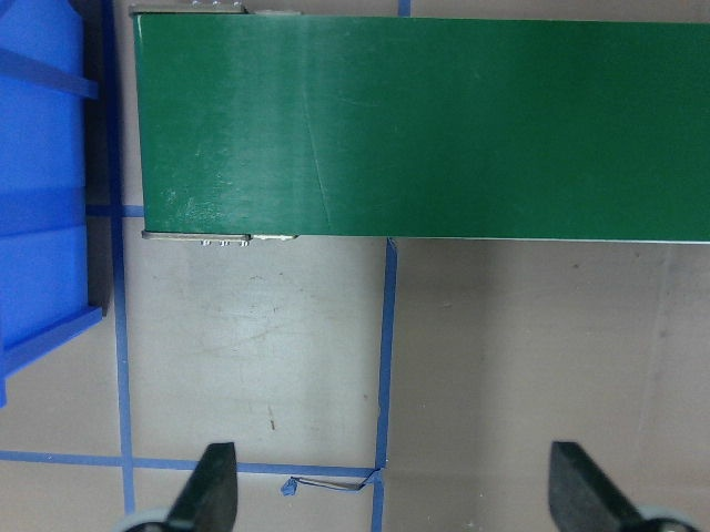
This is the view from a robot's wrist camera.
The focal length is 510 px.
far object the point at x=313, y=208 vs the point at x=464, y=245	The point at x=464, y=245
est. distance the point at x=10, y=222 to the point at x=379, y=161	0.252 meters
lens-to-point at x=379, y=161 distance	0.366 meters
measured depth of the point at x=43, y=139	0.373 meters
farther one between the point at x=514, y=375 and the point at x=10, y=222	The point at x=514, y=375
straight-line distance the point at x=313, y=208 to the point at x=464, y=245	0.147 meters
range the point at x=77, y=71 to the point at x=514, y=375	0.449 meters
